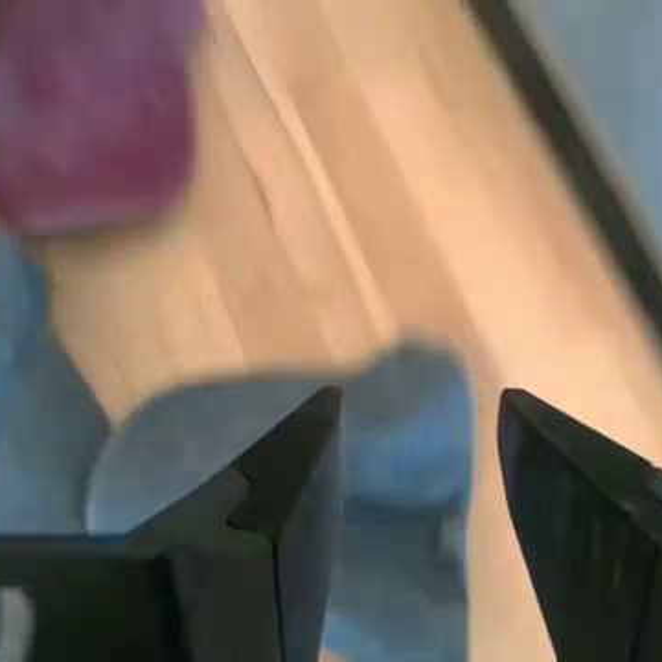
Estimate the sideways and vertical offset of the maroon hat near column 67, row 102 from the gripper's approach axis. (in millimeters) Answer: left 186 mm / up 60 mm
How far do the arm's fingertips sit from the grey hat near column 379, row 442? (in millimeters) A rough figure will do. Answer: 230 mm
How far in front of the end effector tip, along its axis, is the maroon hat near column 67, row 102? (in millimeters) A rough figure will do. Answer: 288 mm
